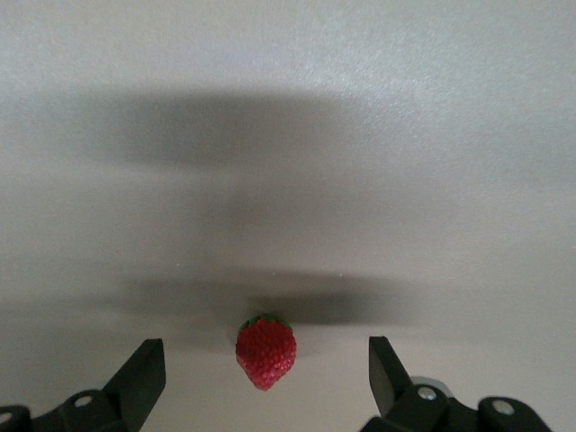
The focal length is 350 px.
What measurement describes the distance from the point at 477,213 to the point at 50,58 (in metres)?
0.209

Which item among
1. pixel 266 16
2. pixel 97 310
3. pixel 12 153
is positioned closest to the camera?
pixel 266 16

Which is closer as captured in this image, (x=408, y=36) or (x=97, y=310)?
(x=408, y=36)

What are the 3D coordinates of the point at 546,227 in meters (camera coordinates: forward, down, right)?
(0.168, 0.005, 0.125)

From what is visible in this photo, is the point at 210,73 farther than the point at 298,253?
No

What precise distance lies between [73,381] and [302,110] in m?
0.208

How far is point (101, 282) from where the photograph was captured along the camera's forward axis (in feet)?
0.613

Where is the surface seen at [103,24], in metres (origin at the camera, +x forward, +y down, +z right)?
(0.148, -0.083, -0.080)

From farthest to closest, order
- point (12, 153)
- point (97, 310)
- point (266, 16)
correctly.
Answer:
1. point (97, 310)
2. point (12, 153)
3. point (266, 16)

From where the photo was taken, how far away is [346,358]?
19.7 cm

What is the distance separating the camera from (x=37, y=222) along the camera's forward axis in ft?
0.583

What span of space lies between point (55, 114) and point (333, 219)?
0.140 meters

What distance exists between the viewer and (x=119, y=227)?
177mm

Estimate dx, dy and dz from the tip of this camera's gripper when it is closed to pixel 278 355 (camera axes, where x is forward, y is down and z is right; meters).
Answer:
(0.007, 0.008, 0.005)

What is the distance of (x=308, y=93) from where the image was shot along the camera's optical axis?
0.154 m

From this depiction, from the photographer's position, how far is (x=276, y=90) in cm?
15.4

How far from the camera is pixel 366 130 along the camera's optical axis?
0.158 metres

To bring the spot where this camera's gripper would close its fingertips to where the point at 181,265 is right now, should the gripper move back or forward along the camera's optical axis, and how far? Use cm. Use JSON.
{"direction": "forward", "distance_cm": 1.9}

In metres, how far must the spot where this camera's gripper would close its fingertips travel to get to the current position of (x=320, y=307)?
0.038

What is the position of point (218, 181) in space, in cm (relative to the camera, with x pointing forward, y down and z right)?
(16.8, -1.7, -3.5)

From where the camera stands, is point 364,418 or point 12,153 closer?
point 12,153

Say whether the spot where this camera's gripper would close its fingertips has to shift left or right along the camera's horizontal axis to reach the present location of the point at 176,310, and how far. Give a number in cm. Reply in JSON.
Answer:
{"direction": "left", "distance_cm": 5.2}

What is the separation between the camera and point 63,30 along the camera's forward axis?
0.491 ft

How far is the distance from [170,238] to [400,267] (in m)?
0.119

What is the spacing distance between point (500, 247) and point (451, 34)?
10.3 centimetres

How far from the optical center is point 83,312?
0.635 ft

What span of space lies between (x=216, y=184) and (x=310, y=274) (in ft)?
0.216
